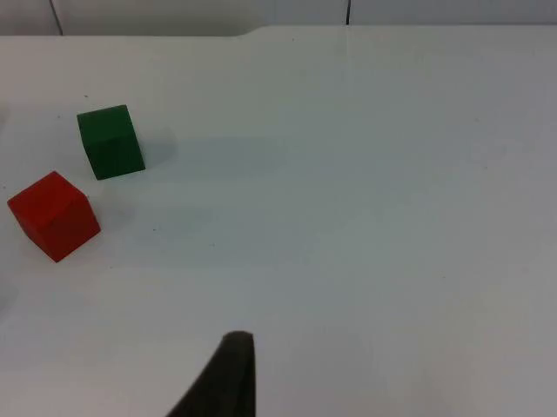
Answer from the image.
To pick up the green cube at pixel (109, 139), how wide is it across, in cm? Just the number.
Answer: 4.8
